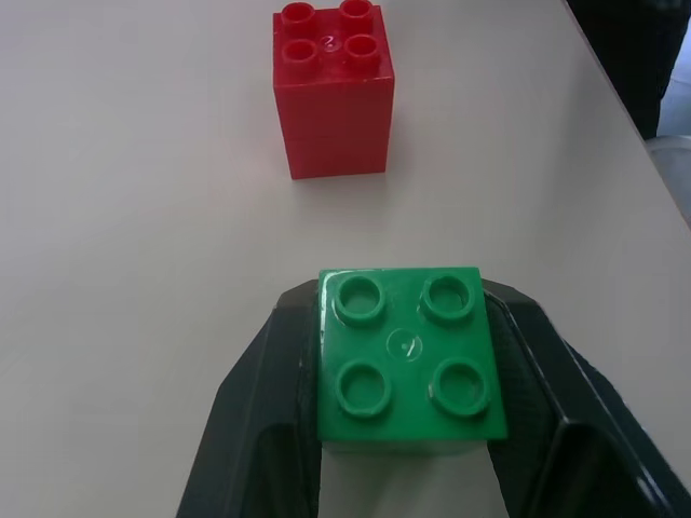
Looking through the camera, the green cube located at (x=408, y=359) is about 7.3 cm away.
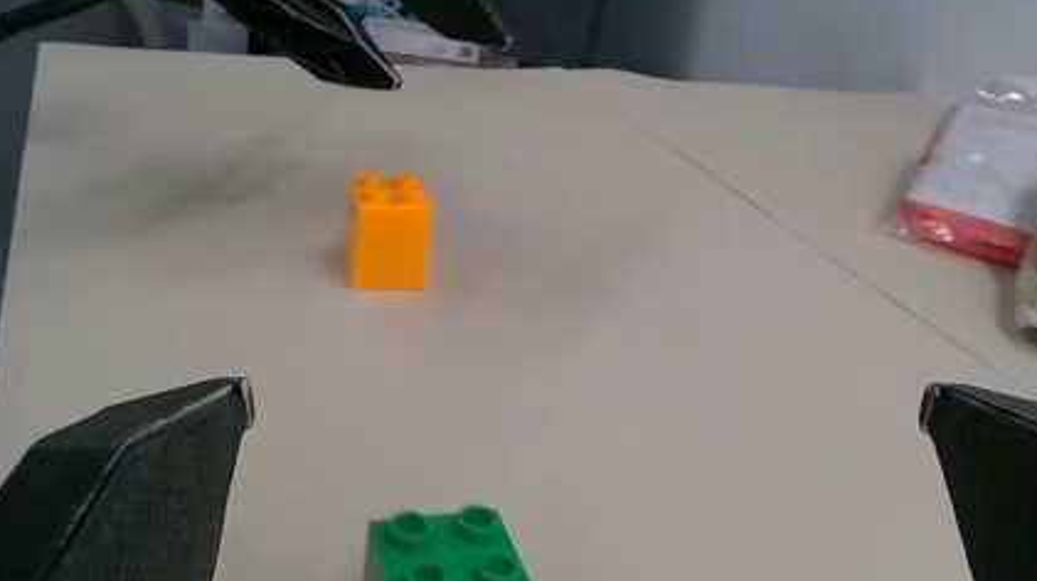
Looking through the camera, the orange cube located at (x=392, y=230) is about 37.8 cm away.
